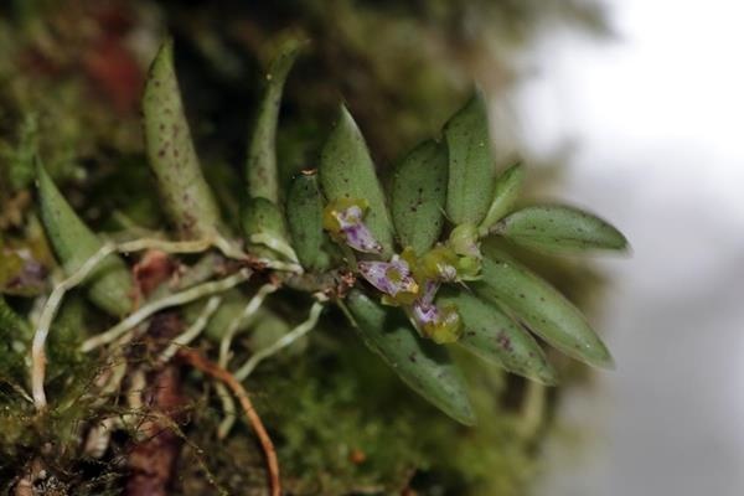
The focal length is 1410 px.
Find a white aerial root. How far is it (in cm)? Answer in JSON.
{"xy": [140, 313], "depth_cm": 12.9}
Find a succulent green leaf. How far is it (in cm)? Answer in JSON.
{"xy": [175, 151], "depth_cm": 13.2}
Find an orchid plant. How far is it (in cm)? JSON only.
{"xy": [344, 249], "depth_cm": 12.0}
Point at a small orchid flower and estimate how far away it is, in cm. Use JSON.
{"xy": [350, 225], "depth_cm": 11.7}
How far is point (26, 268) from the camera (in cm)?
13.5
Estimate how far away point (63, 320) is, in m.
0.13
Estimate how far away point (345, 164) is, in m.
0.12
